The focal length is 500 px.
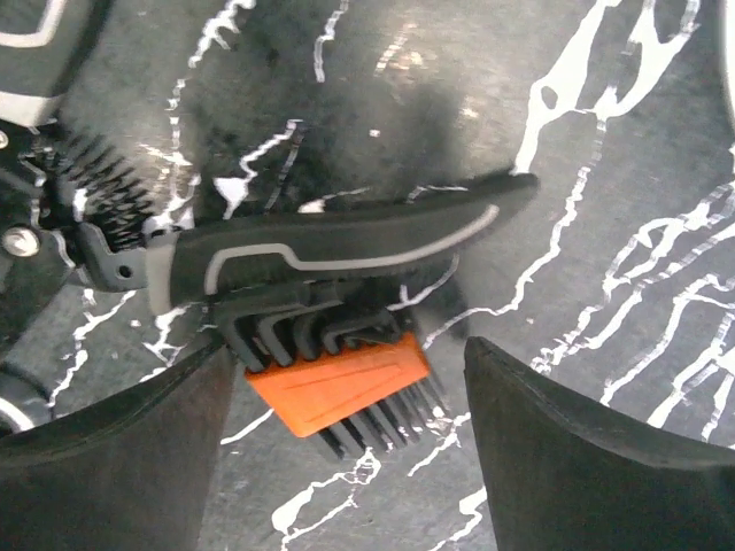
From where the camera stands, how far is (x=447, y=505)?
19.4 cm

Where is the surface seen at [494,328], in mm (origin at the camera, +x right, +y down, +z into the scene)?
(39, 17, 156)

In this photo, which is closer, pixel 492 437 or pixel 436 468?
pixel 492 437

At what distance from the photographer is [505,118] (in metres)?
0.125

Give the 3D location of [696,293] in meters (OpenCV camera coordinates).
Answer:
(0.102, 0.006, 0.156)

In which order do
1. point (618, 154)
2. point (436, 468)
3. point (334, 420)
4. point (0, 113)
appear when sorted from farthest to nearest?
point (436, 468)
point (334, 420)
point (618, 154)
point (0, 113)

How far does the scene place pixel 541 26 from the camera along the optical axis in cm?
11.6

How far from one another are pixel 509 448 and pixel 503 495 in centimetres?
1.3

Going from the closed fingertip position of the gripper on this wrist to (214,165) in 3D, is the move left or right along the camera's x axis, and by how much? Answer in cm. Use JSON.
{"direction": "left", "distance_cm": 2.6}

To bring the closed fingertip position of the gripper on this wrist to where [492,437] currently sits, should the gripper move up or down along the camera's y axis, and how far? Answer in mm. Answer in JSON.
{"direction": "down", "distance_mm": 19}

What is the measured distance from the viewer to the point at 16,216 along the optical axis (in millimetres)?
118

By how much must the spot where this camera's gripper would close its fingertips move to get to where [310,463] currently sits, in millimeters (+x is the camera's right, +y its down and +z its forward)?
(-8, 48, 28)

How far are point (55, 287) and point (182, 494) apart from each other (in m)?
0.071

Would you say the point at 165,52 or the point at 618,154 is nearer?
the point at 165,52

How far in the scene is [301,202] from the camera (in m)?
0.130

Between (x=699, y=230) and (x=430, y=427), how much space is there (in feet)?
0.338

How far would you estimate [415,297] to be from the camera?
147mm

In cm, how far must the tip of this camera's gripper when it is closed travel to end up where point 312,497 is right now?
7.5

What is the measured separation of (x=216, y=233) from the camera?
0.124m

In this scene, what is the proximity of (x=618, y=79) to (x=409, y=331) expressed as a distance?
0.283 feet

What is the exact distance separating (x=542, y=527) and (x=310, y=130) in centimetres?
9.8

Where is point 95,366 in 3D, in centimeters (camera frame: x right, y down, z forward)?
(-8.4, 2.8, 14.9)

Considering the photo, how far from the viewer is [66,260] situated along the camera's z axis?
12.8 cm

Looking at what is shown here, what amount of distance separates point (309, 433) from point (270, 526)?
0.063m

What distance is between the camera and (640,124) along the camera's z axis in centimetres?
12.9

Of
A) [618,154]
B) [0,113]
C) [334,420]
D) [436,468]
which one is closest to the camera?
[0,113]
